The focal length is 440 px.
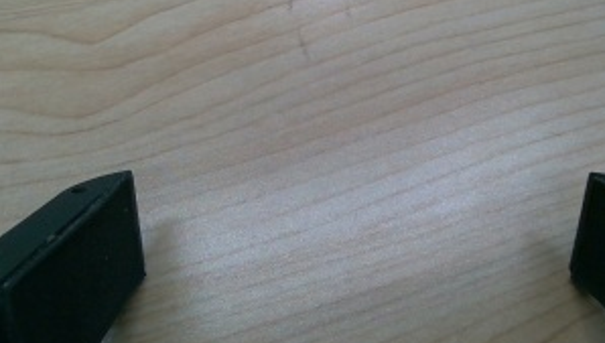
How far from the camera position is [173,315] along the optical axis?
0.097 meters

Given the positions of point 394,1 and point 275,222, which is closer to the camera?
point 275,222

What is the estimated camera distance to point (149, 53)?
5.00 inches

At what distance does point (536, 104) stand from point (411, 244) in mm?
53

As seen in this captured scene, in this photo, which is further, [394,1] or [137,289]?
[394,1]

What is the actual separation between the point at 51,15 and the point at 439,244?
0.130 m

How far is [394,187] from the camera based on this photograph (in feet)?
0.352

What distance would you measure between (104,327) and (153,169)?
44 mm

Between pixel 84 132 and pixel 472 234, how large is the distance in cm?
10.1

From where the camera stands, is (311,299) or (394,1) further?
(394,1)

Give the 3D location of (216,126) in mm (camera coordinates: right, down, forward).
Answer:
(-23, -12, 116)

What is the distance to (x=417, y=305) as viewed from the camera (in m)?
0.096

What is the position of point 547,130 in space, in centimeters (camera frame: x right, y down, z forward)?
(6.4, -1.1, 11.2)

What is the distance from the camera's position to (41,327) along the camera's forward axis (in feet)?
0.206

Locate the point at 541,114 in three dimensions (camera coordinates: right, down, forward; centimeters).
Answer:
(6.3, -1.5, 11.4)

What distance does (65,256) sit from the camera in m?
0.068

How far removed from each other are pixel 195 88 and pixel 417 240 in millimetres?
71

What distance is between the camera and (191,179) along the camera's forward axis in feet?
0.361

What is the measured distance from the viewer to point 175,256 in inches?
4.02

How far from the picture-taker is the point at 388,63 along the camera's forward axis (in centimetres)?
12.3

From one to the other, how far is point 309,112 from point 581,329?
80mm
